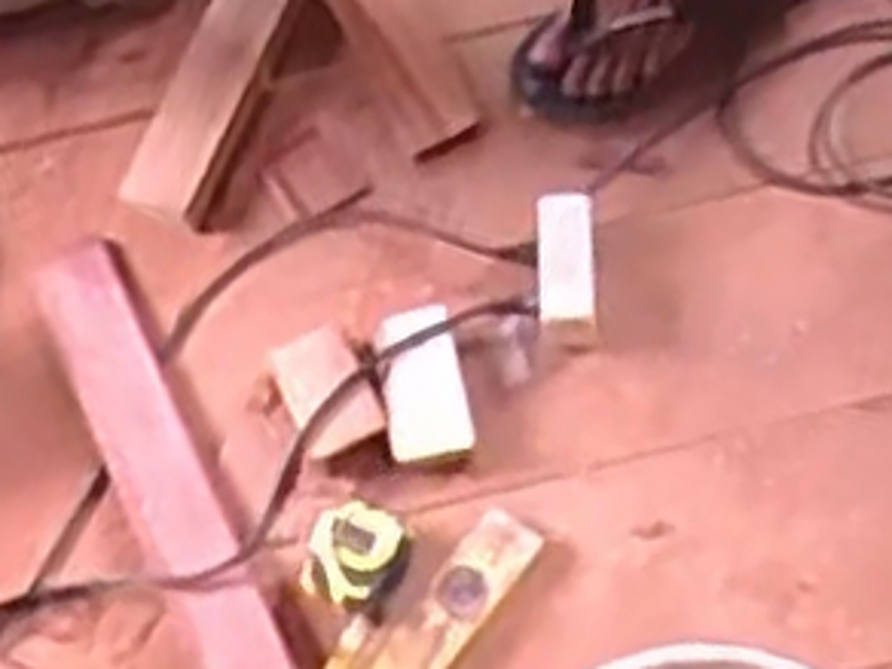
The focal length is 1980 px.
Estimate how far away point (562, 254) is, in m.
1.51
